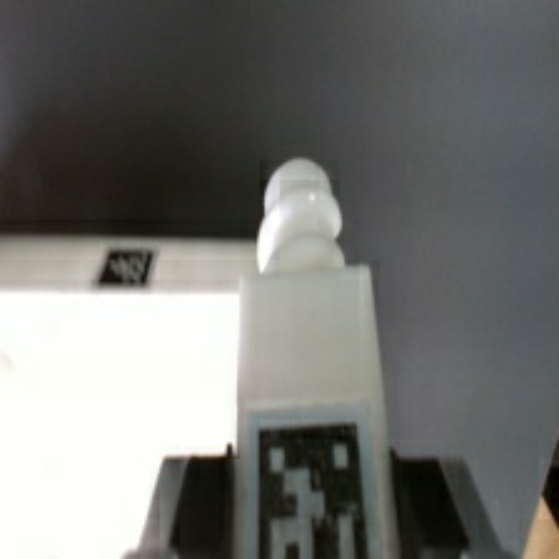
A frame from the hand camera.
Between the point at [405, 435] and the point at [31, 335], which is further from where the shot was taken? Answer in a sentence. Comparing how far the point at [31, 335] and the point at [405, 435] are from the camera, the farther is the point at [405, 435].
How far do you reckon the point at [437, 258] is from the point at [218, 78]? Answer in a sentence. A string stretched from the point at [437, 258] to the point at [218, 78] would measure 123 mm.
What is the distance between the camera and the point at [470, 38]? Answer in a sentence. The point at [470, 38] has a depth from the camera of 179 mm.
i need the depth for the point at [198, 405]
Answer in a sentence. From where the picture was taken, the point at [198, 405] is about 215 mm away.
